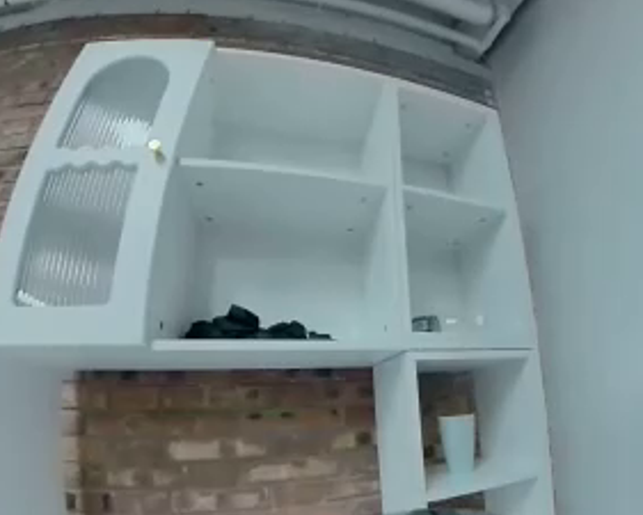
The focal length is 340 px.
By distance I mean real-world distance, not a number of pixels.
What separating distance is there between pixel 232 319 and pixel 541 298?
93.2 cm

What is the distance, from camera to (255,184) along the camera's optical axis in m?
0.697

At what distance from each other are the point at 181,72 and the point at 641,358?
1.231 m

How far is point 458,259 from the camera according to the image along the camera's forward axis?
905 mm

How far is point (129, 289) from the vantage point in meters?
0.526

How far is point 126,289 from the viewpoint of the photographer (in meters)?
0.526

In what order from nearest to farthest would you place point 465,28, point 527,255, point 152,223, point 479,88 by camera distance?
point 152,223, point 527,255, point 465,28, point 479,88

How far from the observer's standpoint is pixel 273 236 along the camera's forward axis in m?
0.865

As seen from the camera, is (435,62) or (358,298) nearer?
(358,298)

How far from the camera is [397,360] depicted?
0.594 meters

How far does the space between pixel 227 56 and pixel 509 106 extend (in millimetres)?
1112

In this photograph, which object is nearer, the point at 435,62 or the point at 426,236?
the point at 426,236

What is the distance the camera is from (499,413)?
25.35 inches

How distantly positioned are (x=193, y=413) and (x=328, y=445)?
321mm

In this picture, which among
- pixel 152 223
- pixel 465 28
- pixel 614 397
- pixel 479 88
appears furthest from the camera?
pixel 479 88

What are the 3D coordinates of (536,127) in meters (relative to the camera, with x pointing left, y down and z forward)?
(-0.750, -0.533, 1.129)

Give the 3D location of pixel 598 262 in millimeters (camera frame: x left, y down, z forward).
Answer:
(-764, -28, 778)

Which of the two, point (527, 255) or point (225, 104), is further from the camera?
point (527, 255)

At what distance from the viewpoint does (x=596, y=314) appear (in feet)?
2.463

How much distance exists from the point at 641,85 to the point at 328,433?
1285 millimetres

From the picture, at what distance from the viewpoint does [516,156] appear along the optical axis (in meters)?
1.225

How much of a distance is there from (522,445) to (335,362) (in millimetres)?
436

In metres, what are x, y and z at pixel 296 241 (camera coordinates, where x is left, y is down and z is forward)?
(0.060, -0.038, 0.869)
